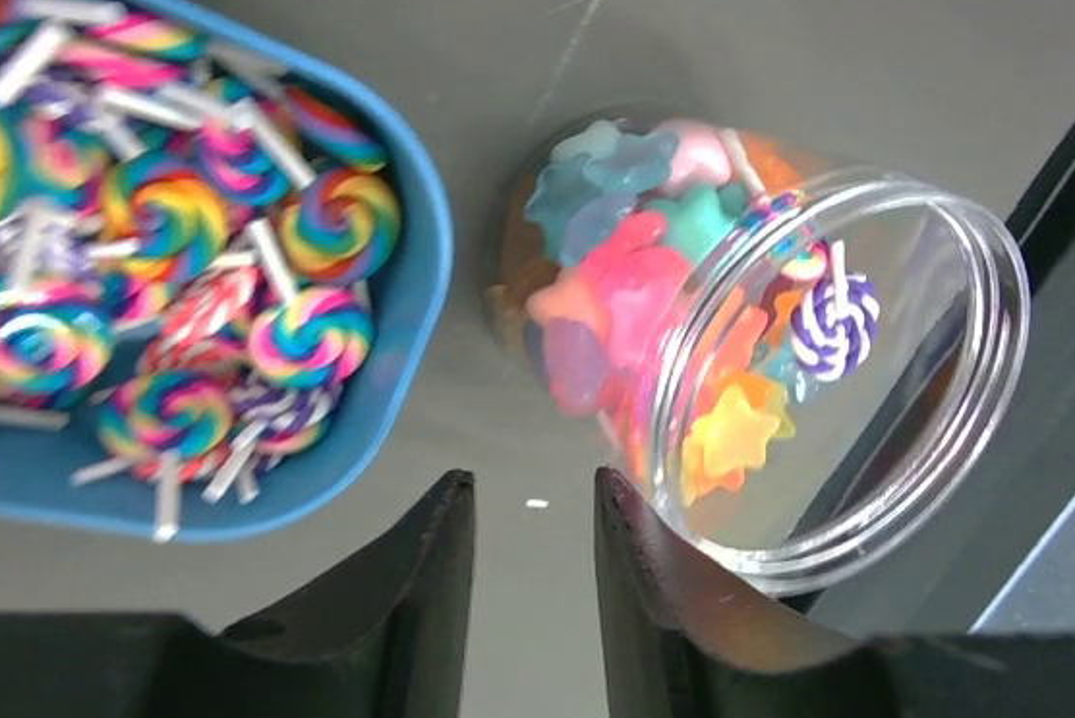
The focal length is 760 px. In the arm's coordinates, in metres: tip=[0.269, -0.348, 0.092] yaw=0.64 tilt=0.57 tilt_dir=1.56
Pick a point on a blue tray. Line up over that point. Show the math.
Blue tray: pixel (4, 473)
Going straight down, the gripper lands at: (439, 355)
Gap right in the image ≈ -0.099 m
Gap up in the image ≈ 0.003 m
Image right, in the arm's axes = (cos(yaw), sin(yaw)) = (cos(0.64), sin(0.64)) = (0.802, 0.597)
Image up, in the arm's axes = (-sin(yaw), cos(yaw)) = (-0.597, 0.802)
Move = gap right × image right + gap up × image up = -0.099 × (0.802, 0.597) + 0.003 × (-0.597, 0.802) = (-0.081, -0.057) m
Target = tip + move = (0.269, -0.348) + (-0.081, -0.057) = (0.188, -0.405) m
Distance to move = √((-0.081)² + (-0.057)²) = 0.099 m
Lined up already (within 0.02 m)? 0.099 ≥ 0.02, so no
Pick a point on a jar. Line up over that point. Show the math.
Jar: pixel (785, 328)
Going straight down, the gripper lands at: (439, 355)
Gap right in the image ≈ 0.064 m
Gap up in the image ≈ 0.022 m
Image right, in the arm's axes = (cos(yaw), sin(yaw)) = (cos(0.64), sin(0.64)) = (0.802, 0.597)
Image up, in the arm's axes = (-sin(yaw), cos(yaw)) = (-0.597, 0.802)
Move = gap right × image right + gap up × image up = 0.064 × (0.802, 0.597) + 0.022 × (-0.597, 0.802) = (0.038, 0.056) m
Target = tip + move = (0.269, -0.348) + (0.038, 0.056) = (0.307, -0.292) m
Distance to move = √(0.038² + 0.056²) = 0.068 m
Lined up already (within 0.02 m)? 0.068 ≥ 0.02, so no
